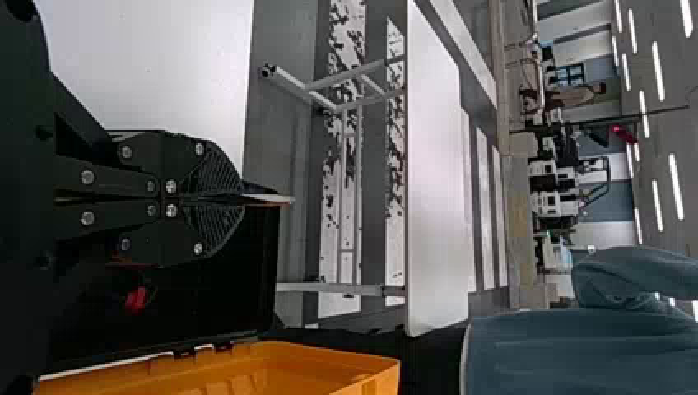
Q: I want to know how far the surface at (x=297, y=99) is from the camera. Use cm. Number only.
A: 185.3
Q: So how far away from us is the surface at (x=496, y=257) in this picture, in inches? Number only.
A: 202.3
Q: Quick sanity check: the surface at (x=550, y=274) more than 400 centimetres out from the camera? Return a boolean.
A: true
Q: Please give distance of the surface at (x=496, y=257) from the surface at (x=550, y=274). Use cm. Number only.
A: 403.3
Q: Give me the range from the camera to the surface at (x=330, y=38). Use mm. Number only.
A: 2140
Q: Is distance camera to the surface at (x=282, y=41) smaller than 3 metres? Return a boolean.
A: true
